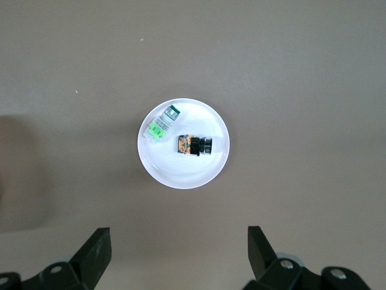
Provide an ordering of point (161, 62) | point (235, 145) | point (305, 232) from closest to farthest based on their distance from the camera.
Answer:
point (161, 62)
point (235, 145)
point (305, 232)

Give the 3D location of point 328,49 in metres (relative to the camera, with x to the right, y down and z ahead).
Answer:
(0.261, -0.188, 0.451)

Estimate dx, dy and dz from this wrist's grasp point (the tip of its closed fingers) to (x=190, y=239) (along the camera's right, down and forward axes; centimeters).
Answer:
(0.2, 15.2, 36.2)

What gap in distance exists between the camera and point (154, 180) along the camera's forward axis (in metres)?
0.502

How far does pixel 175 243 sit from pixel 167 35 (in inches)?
17.32

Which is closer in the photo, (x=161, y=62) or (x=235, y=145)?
(x=161, y=62)

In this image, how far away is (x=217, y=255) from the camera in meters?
0.533

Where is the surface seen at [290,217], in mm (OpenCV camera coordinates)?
(212, 158, 515)

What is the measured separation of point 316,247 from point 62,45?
69.0 cm

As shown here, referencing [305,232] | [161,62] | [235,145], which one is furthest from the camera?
[305,232]

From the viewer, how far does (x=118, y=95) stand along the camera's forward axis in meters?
0.470

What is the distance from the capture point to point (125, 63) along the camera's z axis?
0.459m

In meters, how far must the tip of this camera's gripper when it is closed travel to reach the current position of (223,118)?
0.342

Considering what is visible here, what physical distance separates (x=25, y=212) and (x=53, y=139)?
0.605 feet

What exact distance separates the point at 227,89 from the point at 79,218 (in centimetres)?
42.9

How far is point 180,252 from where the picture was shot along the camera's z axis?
53.3 centimetres

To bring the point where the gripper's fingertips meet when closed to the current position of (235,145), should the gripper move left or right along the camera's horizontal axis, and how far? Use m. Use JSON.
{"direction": "right", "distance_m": 0.097}

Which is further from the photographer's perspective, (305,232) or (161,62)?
(305,232)

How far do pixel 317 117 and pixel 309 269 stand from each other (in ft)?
1.152

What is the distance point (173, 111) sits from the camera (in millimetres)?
447

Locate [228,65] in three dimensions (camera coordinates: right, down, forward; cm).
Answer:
(6.7, -15.8, 45.8)

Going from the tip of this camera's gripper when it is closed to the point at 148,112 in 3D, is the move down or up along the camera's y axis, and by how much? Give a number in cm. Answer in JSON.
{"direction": "up", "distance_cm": 12.7}

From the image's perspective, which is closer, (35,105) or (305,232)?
(35,105)

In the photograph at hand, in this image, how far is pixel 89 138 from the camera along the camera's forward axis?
1.593ft

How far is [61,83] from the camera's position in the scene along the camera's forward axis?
46.6cm

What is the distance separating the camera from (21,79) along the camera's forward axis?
0.465 m

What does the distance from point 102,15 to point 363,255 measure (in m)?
0.759
